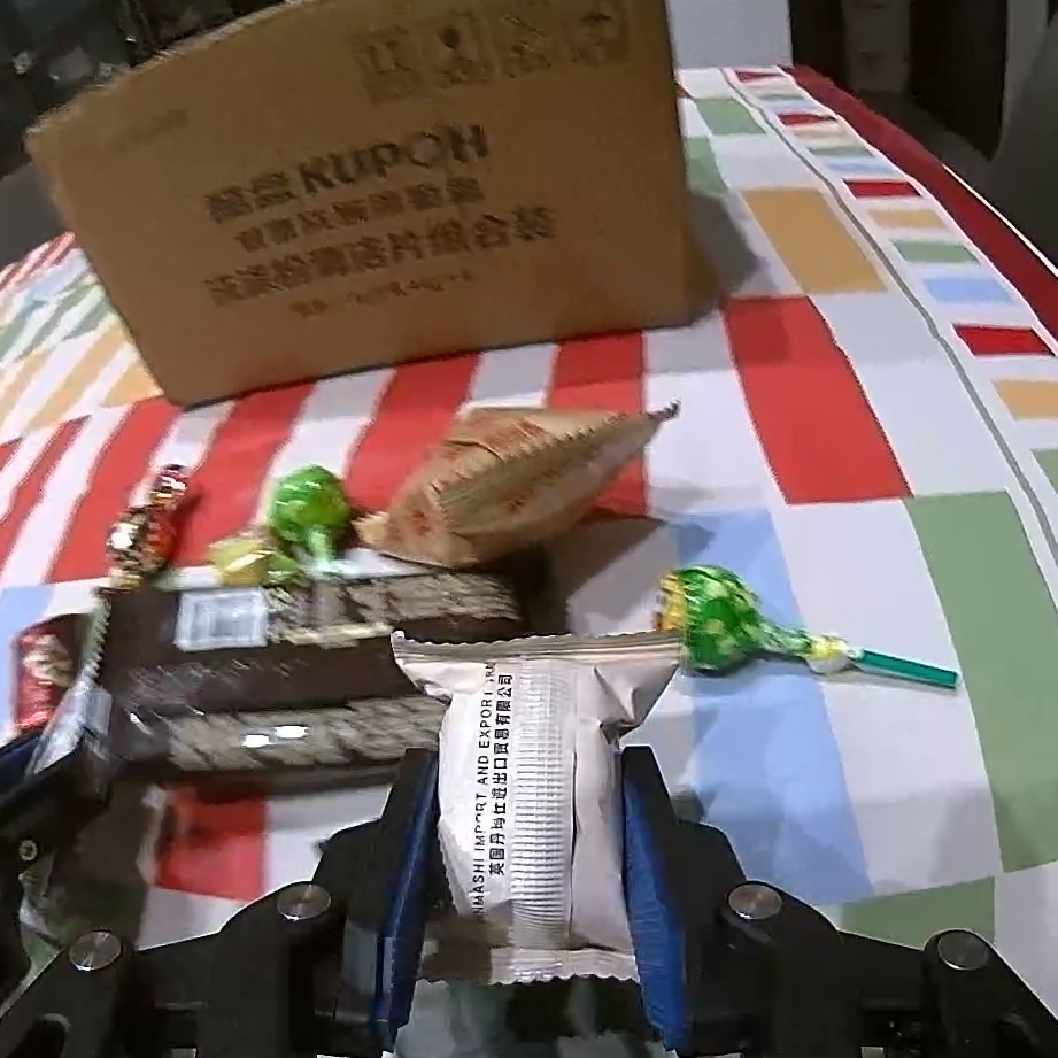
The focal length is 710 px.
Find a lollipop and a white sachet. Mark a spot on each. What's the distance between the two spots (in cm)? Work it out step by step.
Lollipop: pixel (308, 515), depth ≈ 20.7 cm
White sachet: pixel (538, 711), depth ≈ 10.8 cm
Offset in the image plane ≈ 7.8 cm
Depth offset = 20.7 - 10.8 = 9.9 cm
Straight-line distance = √(offset in the image plane² + depth offset²) = √(7.8² + 9.9²) = 12.6 cm
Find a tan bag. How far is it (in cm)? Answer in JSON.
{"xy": [512, 478], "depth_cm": 16.2}
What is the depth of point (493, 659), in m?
0.114
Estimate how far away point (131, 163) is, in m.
0.193
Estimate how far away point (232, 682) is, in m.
0.158
